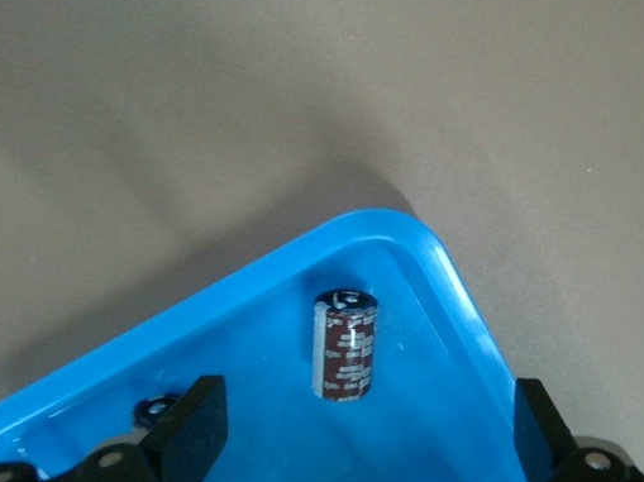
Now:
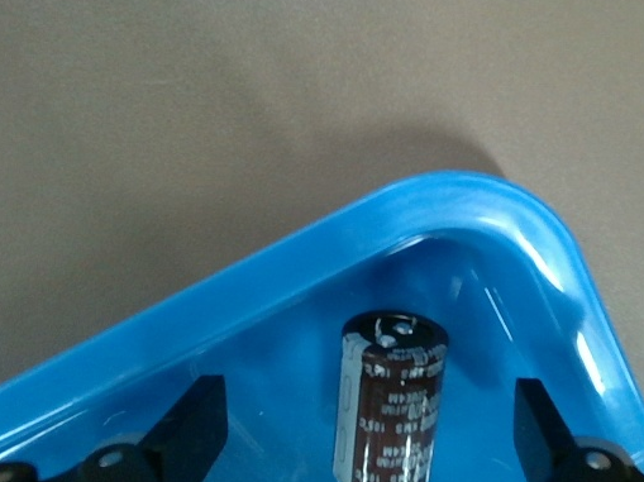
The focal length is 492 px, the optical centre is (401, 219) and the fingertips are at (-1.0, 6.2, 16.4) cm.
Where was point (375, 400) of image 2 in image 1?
[334, 339]
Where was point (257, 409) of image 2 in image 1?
[259, 355]
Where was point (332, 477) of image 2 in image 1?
[310, 390]
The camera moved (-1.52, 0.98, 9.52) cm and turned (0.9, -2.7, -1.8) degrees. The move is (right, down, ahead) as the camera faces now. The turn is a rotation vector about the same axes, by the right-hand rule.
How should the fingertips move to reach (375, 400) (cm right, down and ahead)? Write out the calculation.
In image 1: (334, 339)
Lens distortion: small
With the camera's turn undone = (334, 339) rotated by (-0.9, 2.7, 1.8) degrees = (353, 345)
Disparity in y = 345 - 400 = -55 px
Pixels from centre = 345 - 219 = 126 px
Depth = (focal length * move down - pixels from centre * move ahead) / disparity = (492 * 0.98 - 126 * 9.52) / (-55) = (482.16 - 1199.52) / (-55) = -717.36 / (-55) = 13.0 cm
Right of the camera = (x - centre x) * depth / focal length = (375 - 401) * 13.0 / 492 = -0.7 cm
Down from the camera = (y - centre y) * depth / focal length = (400 - 219) * 13.0 / 492 = 4.8 cm
From the fingertips = (right, down, depth) - fingertips = (-0.7, 4.8, 13.0) - (-1.0, 6.2, 16.4) = (0.3, -1.4, -3.4) cm
Between the fingers? maybe
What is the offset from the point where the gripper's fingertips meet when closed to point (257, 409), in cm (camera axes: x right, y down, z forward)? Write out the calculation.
In image 1: (259, 355)
Lens distortion: small
With the camera's turn undone = (259, 355) rotated by (-0.9, 2.7, 1.8) degrees = (279, 357)
Disparity in y = 357 - 409 = -52 px
Pixels from centre = 357 - 219 = 138 px
Depth = (focal length * move down - pixels from centre * move ahead) / disparity = (492 * 0.98 - 138 * 9.52) / (-52) = (482.16 - 1313.76) / (-52) = -831.6 / (-52) = 16.0 cm
Right of the camera = (x - centre x) * depth / focal length = (257 - 401) * 16.0 / 492 = -4.7 cm
Down from the camera = (y - centre y) * depth / focal length = (409 - 219) * 16.0 / 492 = 6.2 cm
From the fingertips = (right, down, depth) - fingertips = (-4.7, 6.2, 16.0) - (-1.0, 6.2, 16.4) = (-3.7, 0.0, -0.4) cm
Between the fingers? maybe
